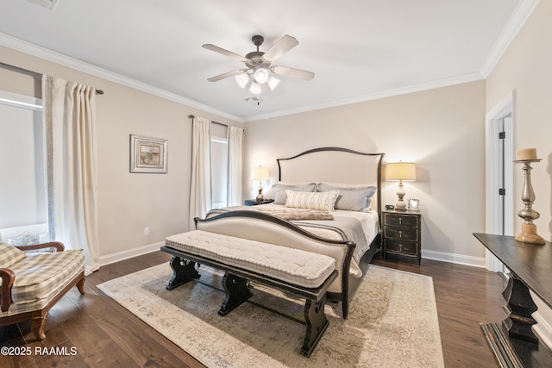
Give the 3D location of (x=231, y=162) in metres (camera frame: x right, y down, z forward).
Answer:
(-1.01, -0.49, 5.11)

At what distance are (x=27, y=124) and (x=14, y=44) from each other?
0.85 meters

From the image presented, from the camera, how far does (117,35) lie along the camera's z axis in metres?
2.37

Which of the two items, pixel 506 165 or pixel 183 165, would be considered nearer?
pixel 506 165

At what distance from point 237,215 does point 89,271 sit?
206cm

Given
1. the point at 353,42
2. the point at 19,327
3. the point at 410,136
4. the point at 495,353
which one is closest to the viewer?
the point at 495,353

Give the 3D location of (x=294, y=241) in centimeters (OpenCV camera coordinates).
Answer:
(18, 56, 218)

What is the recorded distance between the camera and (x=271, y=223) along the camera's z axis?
2357 mm

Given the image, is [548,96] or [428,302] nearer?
[548,96]

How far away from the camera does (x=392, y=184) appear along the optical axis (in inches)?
148

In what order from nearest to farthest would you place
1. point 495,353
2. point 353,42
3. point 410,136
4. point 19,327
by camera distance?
point 495,353 → point 19,327 → point 353,42 → point 410,136

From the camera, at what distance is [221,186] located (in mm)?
5152

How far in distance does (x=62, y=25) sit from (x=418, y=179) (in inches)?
189

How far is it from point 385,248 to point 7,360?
3945 millimetres

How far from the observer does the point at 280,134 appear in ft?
16.4

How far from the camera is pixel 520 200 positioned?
6.81 ft

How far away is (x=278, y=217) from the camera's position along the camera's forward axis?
7.87ft

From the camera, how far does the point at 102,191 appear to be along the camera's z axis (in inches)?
125

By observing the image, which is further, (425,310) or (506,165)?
(506,165)

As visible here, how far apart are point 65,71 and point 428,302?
4924 millimetres

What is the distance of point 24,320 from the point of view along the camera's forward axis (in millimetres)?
1661

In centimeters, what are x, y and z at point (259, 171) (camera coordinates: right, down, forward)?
(-36, -28, 487)

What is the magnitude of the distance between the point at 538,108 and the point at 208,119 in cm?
452
